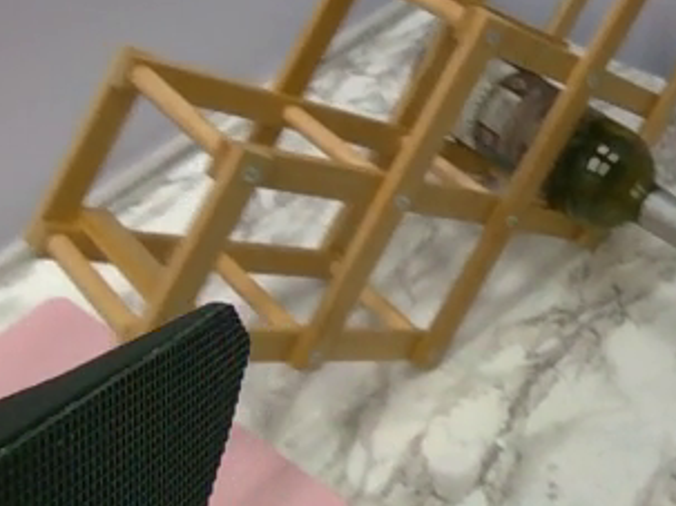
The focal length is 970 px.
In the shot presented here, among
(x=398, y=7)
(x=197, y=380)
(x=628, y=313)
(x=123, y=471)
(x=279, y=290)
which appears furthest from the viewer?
(x=398, y=7)

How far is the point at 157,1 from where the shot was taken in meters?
0.819

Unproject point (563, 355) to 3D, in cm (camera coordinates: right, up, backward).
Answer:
(15.2, -6.9, -63.9)

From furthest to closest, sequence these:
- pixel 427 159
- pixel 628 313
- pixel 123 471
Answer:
pixel 628 313 → pixel 427 159 → pixel 123 471

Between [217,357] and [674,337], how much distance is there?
21.36 inches

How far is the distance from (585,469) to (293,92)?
29.5 cm

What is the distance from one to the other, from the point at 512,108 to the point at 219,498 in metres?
0.309

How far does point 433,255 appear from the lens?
728 mm

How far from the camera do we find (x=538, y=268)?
2.287ft

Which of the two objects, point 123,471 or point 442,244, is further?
point 442,244

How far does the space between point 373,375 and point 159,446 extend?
0.542m

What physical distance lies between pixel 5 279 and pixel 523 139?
41.3 centimetres

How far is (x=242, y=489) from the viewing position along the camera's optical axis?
2.044ft

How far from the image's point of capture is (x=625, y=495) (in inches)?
22.00

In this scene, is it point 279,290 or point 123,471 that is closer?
point 123,471

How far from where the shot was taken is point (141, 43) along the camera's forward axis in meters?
0.830

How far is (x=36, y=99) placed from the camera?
2.601ft

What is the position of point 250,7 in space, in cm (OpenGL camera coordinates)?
(-7.2, 21.8, -88.3)

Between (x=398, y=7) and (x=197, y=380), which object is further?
(x=398, y=7)

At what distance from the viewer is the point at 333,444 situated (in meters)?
0.632

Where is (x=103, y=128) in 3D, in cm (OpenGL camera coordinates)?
(-12.3, 6.9, -56.6)

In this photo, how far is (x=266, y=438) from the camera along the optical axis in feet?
2.122

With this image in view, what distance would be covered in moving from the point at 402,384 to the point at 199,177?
291mm
